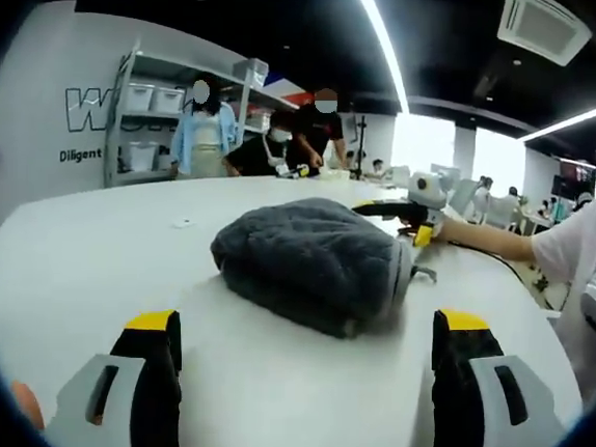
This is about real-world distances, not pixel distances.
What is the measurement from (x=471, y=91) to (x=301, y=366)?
5187 millimetres

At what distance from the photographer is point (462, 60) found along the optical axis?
1961mm

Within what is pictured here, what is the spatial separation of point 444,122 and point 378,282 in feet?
21.369

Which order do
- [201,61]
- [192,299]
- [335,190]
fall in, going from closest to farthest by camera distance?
[192,299]
[335,190]
[201,61]

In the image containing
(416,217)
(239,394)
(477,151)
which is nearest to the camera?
(239,394)

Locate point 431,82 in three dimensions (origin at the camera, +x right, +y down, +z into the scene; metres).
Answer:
(2.684, -2.856, 3.167)

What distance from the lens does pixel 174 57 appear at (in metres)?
1.886

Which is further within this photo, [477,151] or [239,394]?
[477,151]

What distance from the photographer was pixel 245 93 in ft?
7.581

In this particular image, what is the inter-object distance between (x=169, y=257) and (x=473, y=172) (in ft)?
21.454

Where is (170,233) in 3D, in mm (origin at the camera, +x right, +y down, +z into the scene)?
(-202, 17, 308)

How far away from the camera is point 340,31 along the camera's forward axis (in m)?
2.195

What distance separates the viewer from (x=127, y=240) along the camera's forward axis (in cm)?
25.8

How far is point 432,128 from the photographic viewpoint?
4755 mm

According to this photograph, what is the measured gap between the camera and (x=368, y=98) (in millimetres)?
4918

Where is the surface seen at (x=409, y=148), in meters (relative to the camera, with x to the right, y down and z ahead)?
(3.039, -2.034, 5.220)

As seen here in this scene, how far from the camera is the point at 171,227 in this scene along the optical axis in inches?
13.18

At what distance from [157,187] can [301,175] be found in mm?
948

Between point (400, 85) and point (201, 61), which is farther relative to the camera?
point (400, 85)

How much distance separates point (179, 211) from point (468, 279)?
55.5 centimetres

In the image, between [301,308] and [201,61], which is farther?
[201,61]

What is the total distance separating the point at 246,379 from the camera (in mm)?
107
